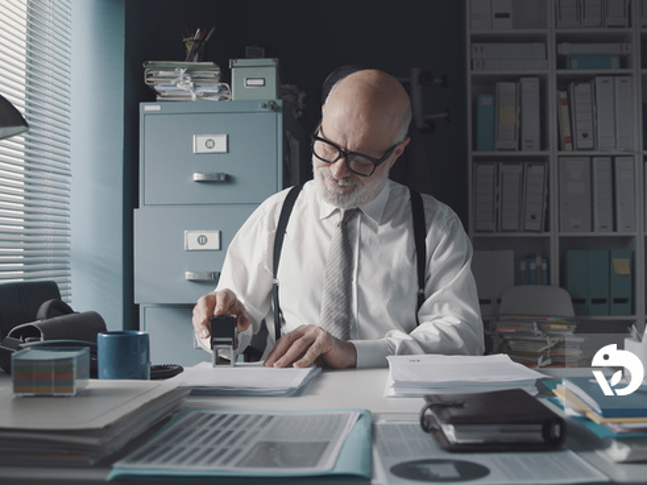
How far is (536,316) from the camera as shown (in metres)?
3.13

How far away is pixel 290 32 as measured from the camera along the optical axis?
3735 millimetres

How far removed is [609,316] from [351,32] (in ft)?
7.09

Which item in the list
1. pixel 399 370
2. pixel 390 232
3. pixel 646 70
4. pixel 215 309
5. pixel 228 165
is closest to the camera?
pixel 399 370

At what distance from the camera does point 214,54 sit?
368 centimetres

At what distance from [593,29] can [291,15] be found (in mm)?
1691

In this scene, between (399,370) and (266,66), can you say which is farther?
(266,66)

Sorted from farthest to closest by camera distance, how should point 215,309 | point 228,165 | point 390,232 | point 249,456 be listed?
1. point 228,165
2. point 390,232
3. point 215,309
4. point 249,456

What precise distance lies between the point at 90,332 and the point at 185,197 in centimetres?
116

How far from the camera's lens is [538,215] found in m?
3.27

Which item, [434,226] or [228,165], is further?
[228,165]

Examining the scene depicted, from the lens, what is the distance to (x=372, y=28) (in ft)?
12.2

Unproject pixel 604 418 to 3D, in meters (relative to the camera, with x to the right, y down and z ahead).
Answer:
(0.32, 0.20, 0.69)

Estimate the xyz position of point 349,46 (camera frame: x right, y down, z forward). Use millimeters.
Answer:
(157, -1155, 3712)

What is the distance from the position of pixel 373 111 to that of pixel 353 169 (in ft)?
0.51

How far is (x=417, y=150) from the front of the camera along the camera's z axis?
293 centimetres

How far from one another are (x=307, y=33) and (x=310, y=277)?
242cm

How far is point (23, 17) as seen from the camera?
2.45 metres

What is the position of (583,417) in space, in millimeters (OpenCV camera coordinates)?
(319, 215, 758)

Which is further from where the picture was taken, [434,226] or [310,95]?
[310,95]

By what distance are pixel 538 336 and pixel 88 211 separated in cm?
217

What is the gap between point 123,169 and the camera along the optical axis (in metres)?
2.66

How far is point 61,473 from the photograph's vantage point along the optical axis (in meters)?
0.64
